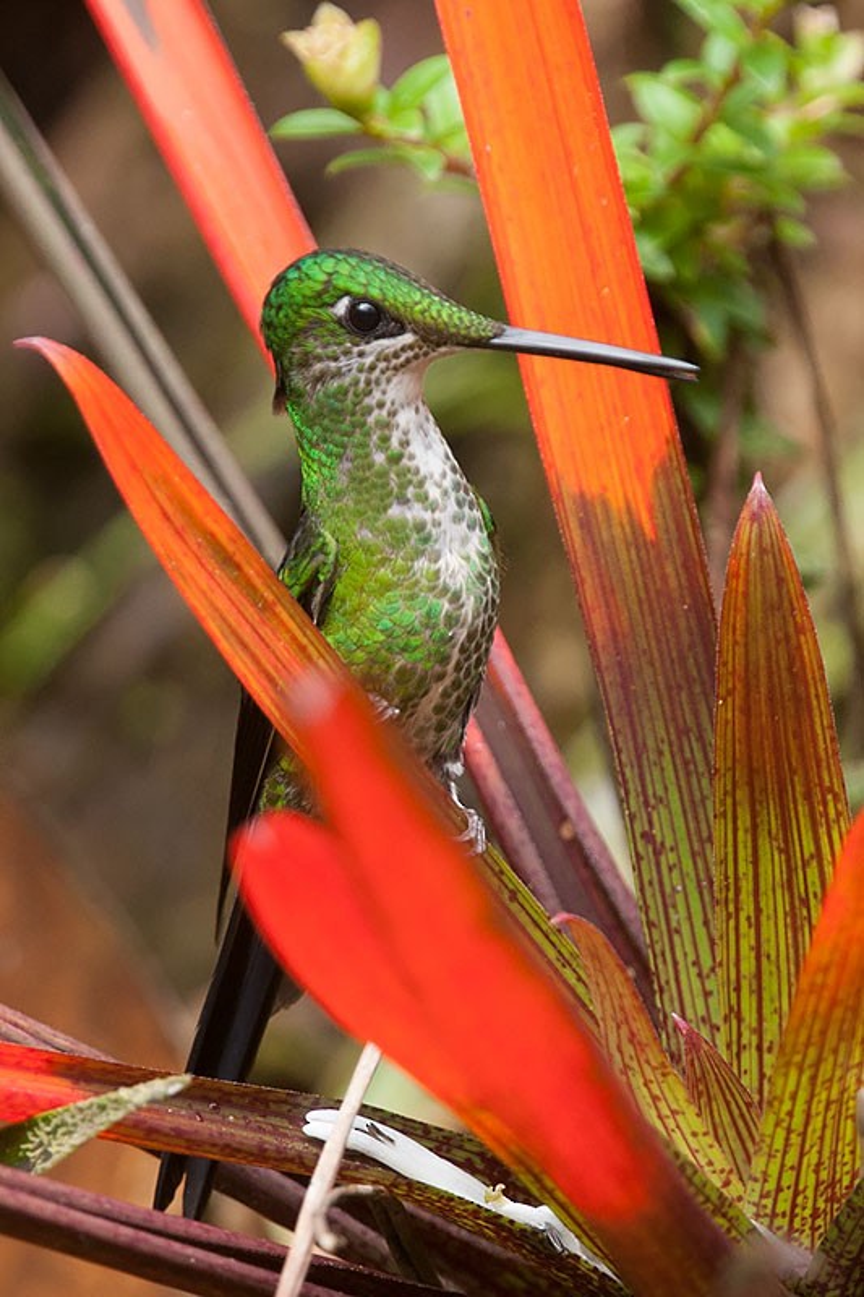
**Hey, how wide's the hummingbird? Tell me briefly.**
Something like 2.8 centimeters.

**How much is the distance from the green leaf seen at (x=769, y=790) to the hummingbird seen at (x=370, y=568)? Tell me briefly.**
It comes to 6.1 centimeters.

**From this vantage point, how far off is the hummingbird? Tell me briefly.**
31.9 centimeters from the camera.

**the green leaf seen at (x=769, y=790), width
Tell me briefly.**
That'd be about 1.6 centimeters.

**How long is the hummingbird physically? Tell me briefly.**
close to 12.4 centimeters

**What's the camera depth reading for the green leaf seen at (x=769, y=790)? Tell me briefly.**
It's roughly 29.7 centimeters from the lens.

